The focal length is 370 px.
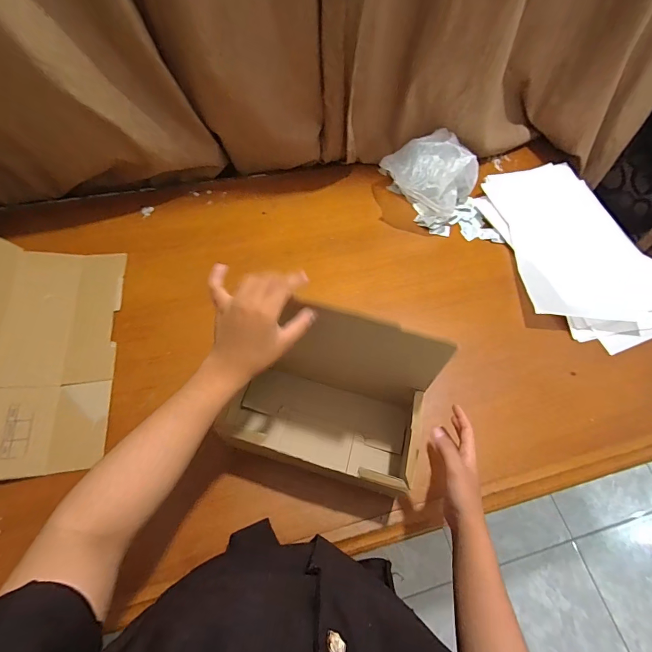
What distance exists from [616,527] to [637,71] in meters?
1.30

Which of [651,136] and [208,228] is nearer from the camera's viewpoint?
[208,228]

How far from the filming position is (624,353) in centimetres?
67.6

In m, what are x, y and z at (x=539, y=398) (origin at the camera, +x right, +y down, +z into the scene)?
(0.363, 0.124, 0.630)

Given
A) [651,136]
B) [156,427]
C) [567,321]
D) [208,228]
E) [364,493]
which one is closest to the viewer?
[156,427]

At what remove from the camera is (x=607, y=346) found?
2.224 ft

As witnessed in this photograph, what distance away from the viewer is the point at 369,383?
2.238 ft

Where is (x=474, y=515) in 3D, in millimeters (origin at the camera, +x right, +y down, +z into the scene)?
(165, 211, 413)

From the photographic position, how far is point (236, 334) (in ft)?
1.29

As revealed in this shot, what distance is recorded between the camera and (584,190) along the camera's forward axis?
0.85 meters

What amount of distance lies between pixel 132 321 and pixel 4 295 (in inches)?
7.55

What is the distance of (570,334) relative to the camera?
68.8 cm

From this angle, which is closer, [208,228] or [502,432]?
[502,432]

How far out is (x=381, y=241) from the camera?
2.551 ft

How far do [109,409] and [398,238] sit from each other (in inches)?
24.53

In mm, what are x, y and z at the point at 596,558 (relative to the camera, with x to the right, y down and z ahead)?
(842, 725, 1152)

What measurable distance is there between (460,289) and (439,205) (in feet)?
0.58

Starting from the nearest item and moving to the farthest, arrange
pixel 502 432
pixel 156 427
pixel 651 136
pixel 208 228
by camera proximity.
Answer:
pixel 156 427 → pixel 502 432 → pixel 208 228 → pixel 651 136

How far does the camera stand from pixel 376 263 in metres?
0.75

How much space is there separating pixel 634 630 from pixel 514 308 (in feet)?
3.63

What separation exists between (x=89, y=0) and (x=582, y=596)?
1.74m

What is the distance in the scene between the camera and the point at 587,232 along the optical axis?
31.53 inches

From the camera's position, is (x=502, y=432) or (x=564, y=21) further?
(x=564, y=21)
